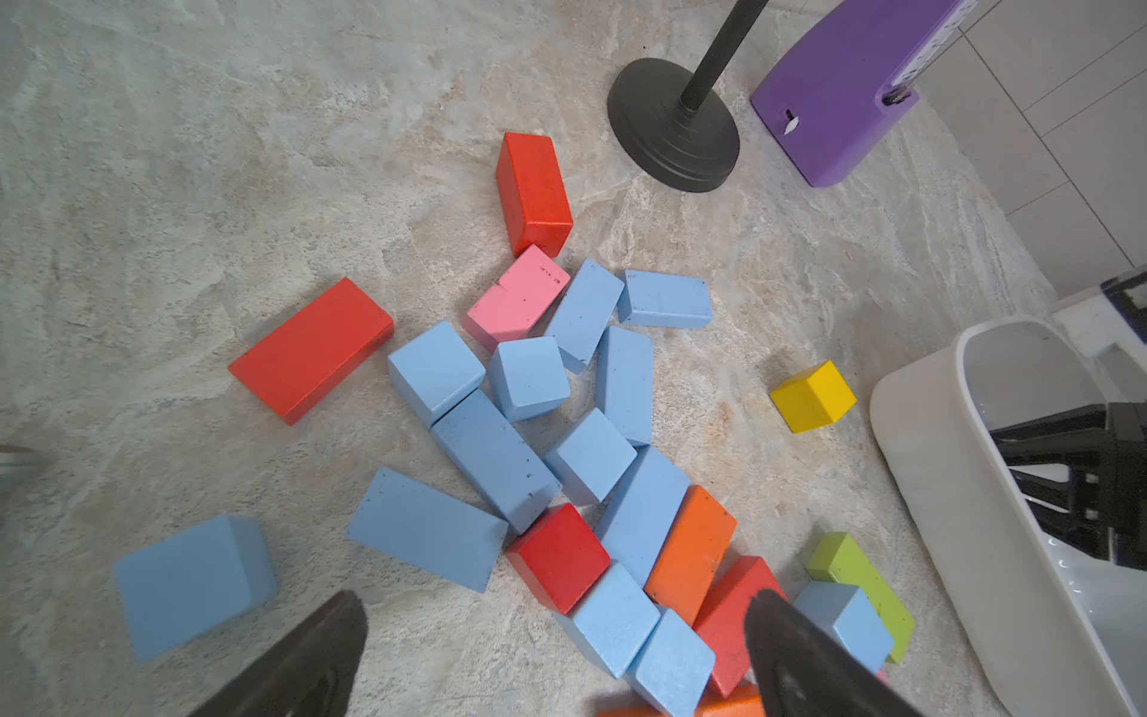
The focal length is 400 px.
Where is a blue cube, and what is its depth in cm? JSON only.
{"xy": [436, 367], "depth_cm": 16.6}
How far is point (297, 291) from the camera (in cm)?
18.6
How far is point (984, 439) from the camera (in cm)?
21.7
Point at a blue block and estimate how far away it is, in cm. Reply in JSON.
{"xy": [197, 578], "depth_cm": 12.1}
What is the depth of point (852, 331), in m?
0.310
